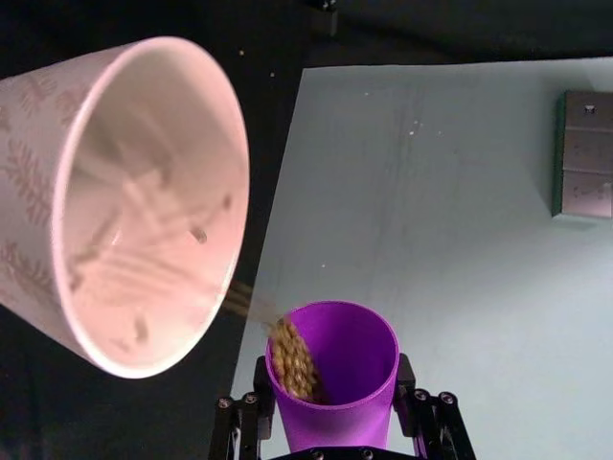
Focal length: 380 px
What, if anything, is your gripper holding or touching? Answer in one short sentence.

My gripper is holding a purple cup.

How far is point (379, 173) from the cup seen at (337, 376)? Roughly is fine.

Approximately 69 cm.

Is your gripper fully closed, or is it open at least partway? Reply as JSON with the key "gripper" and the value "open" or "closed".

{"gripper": "open"}

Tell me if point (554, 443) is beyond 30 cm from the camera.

yes

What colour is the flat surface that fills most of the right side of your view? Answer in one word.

Grey

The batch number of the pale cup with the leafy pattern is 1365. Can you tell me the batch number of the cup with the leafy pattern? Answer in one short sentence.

The batch number of the leafy-patterned cup is 1365.

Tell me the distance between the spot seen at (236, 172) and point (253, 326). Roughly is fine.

Best guess: 62 cm.

